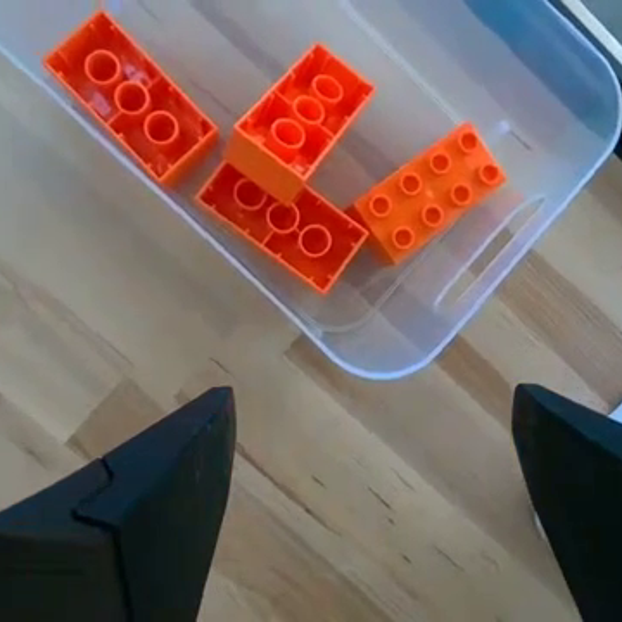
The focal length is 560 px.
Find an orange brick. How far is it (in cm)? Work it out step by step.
Pixel: (441, 184)
Edge pixels: (372, 235), (488, 153)
Apparent span = sqrt((488 - 372)^2 + (235 - 153)^2) = 142 px
Actual span: about 6.5 cm
Depth = focal length * actual span / apparent span = 560 * 6.5 / 142 = 25.6 cm
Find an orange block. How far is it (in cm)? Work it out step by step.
Pixel: (99, 63)
Edge pixels: (71, 35), (194, 163)
Apparent span = sqrt((194 - 71)^2 + (163 - 35)^2) = 178 px
Actual span: about 6.8 cm
Depth = focal length * actual span / apparent span = 560 * 6.8 / 178 = 21.4 cm
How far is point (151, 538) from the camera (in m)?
0.068
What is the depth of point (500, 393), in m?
0.273
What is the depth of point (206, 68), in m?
0.253
